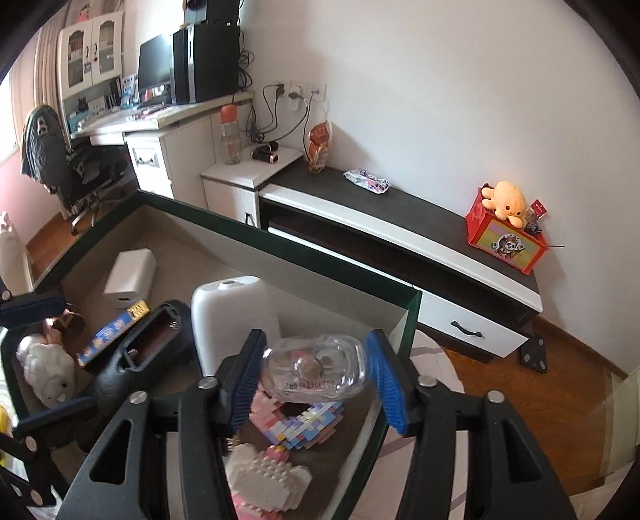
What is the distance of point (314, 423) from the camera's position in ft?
0.37

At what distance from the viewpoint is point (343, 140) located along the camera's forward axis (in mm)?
956

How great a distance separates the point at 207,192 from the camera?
0.97 meters

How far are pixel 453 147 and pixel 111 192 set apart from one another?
2.20m

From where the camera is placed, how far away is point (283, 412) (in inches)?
4.78

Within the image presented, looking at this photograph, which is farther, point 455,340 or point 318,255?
point 455,340

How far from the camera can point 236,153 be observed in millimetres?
920

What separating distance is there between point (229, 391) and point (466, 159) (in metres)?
1.06

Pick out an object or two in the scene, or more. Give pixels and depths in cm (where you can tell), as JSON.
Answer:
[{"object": "yellow plush", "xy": [505, 202], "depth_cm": 63.5}, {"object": "white desk", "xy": [168, 140], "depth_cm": 67.6}, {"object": "low dark cabinet", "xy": [399, 224], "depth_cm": 81.5}, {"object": "clear plastic bottle", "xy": [316, 370]}, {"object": "block figures", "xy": [296, 424], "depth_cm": 11.3}]

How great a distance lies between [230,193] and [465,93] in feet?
3.30

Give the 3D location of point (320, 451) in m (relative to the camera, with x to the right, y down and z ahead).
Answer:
(0.003, 0.107, 0.121)

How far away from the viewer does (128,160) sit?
131.1 cm

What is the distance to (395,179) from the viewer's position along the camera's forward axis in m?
0.98

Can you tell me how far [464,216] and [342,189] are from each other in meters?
0.56

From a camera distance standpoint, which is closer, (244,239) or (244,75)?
(244,239)

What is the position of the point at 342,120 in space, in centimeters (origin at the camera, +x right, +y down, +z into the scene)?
(11.5, -64.8, 89.5)

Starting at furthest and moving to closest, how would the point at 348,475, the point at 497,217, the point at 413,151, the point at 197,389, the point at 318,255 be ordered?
the point at 413,151 > the point at 497,217 > the point at 318,255 > the point at 348,475 > the point at 197,389

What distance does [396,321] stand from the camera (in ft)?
0.54
